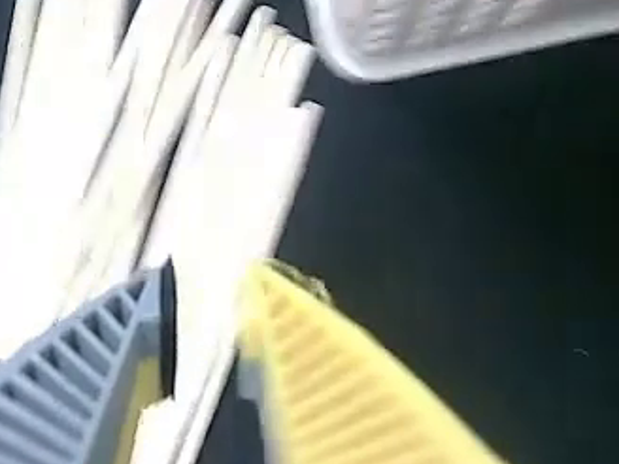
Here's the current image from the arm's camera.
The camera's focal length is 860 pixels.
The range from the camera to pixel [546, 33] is 0.325 m.
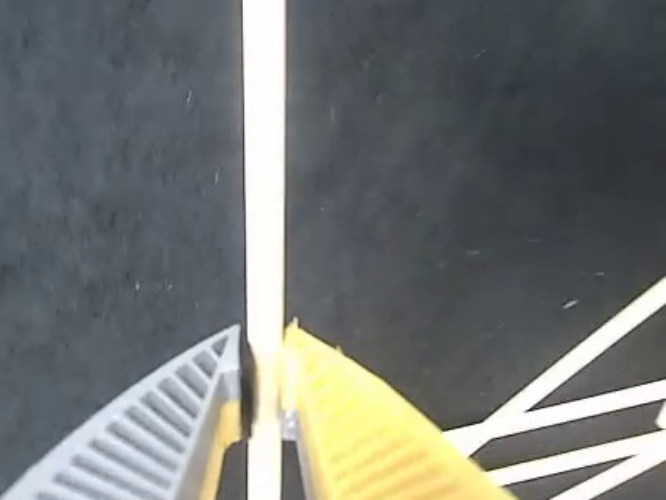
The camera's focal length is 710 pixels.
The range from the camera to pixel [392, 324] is 0.244 m.
